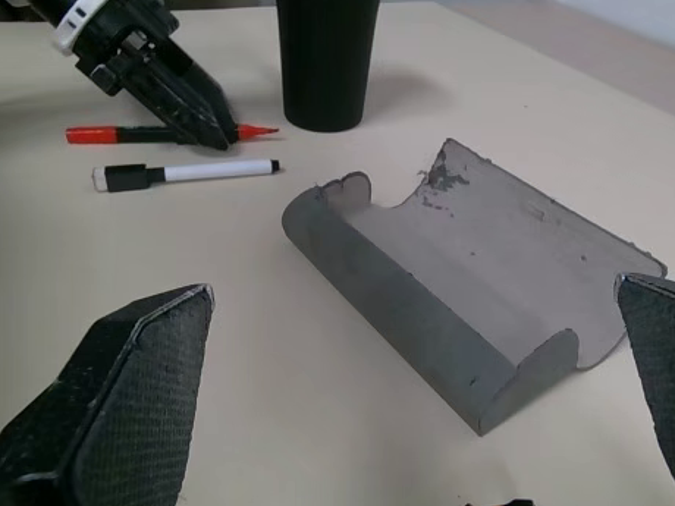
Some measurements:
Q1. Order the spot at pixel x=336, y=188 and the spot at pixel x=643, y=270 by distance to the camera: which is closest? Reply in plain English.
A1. Of the two, the spot at pixel x=336, y=188 and the spot at pixel x=643, y=270, the one nearest the camera is the spot at pixel x=643, y=270.

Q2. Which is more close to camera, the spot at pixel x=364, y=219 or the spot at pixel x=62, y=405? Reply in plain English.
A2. Comparing the spot at pixel x=364, y=219 with the spot at pixel x=62, y=405, the nearer to the camera is the spot at pixel x=62, y=405.

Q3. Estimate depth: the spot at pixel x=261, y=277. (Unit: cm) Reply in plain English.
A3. Seen from the camera, the spot at pixel x=261, y=277 lies at a depth of 28.0 centimetres.

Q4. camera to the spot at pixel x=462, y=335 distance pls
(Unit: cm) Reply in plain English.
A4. The spot at pixel x=462, y=335 has a depth from the camera of 21.6 centimetres.

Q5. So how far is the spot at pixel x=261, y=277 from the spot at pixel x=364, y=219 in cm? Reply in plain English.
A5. The Euclidean distance from the spot at pixel x=261, y=277 to the spot at pixel x=364, y=219 measures 7.2 centimetres.

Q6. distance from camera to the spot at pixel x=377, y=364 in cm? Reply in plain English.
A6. From the lens, the spot at pixel x=377, y=364 is about 23.7 centimetres away.

